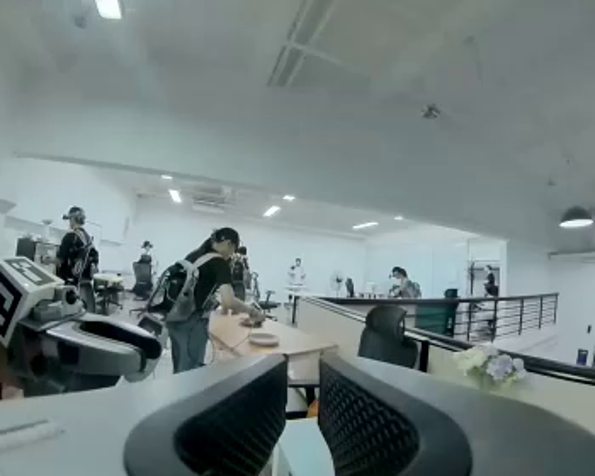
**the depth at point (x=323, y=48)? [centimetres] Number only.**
218.5

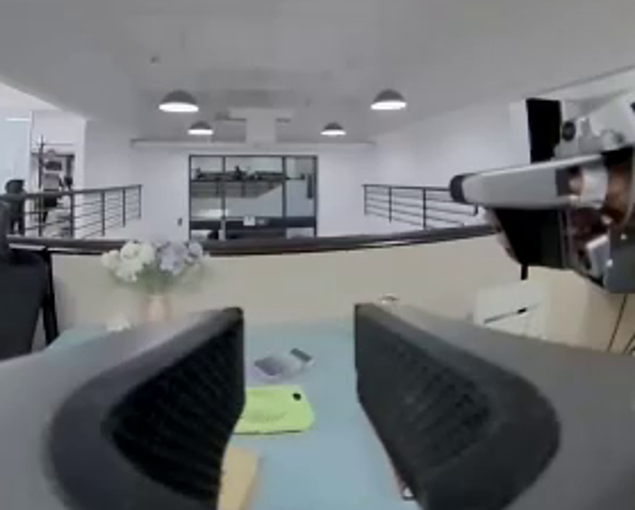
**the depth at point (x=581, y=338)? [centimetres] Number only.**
165.2

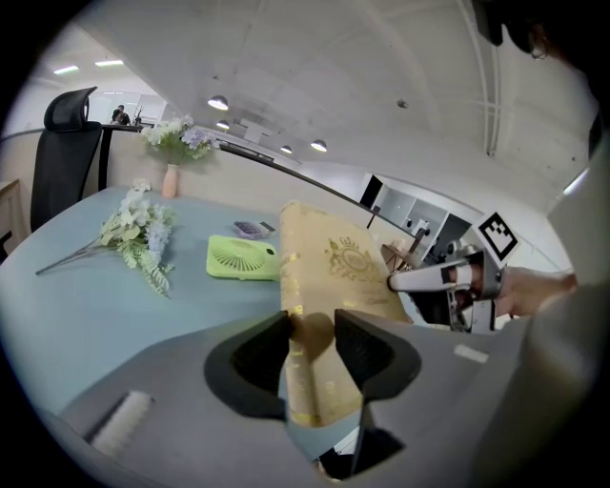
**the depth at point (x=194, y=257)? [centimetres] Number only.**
25.9

